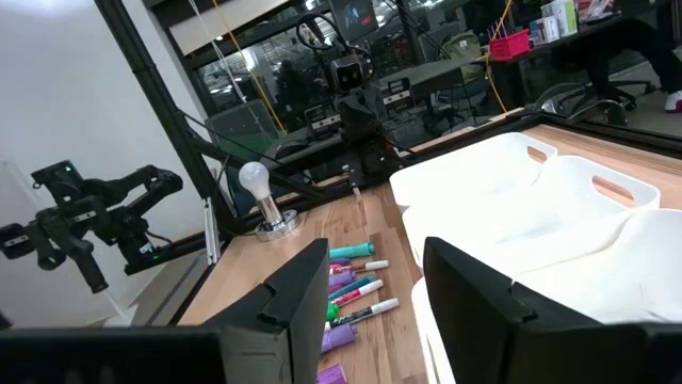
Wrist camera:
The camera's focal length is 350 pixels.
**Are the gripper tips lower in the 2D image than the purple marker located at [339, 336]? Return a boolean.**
false

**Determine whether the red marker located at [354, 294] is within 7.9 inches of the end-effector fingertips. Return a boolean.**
false

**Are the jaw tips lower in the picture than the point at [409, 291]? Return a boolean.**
false

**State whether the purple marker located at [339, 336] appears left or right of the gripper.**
left

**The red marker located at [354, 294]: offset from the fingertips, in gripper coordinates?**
left: 0.2 inches, down: 8.1 inches, forward: 9.8 inches

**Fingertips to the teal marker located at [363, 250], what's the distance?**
about 15.4 inches

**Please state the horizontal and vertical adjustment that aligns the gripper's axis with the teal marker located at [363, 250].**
right: 0.4 inches, down: 7.7 inches

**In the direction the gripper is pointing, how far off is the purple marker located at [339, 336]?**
about 7.1 inches

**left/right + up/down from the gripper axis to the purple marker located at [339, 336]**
left: 0.8 inches, down: 8.0 inches

